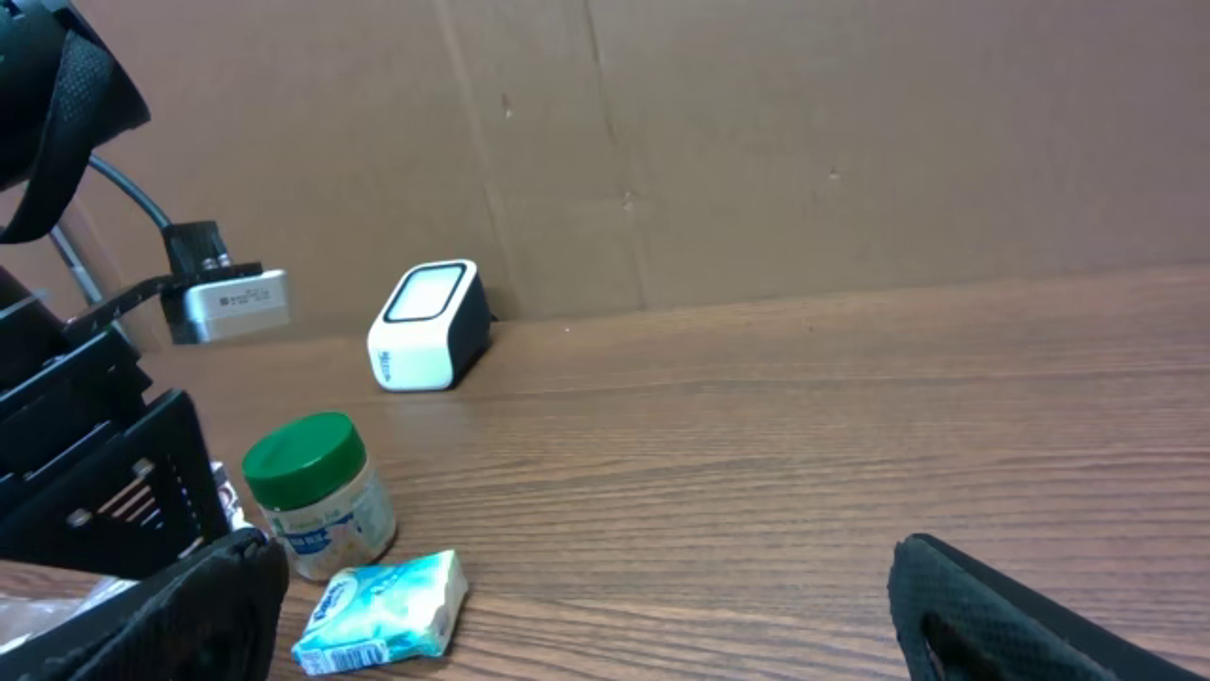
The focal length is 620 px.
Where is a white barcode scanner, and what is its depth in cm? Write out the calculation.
Pixel: (430, 331)
Opposite edges: (370, 333), (490, 320)
Size in pixels = √((490 − 370)² + (333 − 320)²) = 121 px
Actual size ≈ 11.7 cm
Distance = focal length × actual size ÷ size in pixels = 620 × 11.7 ÷ 121 = 60.0 cm
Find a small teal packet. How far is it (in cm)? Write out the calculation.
Pixel: (384, 615)
Opposite edges: (307, 628), (461, 600)
Size in pixels = √((461 − 307)² + (628 − 600)²) = 157 px
Actual size ≈ 7.7 cm
Distance = focal length × actual size ÷ size in pixels = 620 × 7.7 ÷ 157 = 30.4 cm
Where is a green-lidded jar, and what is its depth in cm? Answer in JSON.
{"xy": [322, 494], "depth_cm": 34.9}
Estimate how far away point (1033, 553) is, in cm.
29.1
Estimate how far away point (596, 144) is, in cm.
59.2
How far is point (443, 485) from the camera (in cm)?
44.2
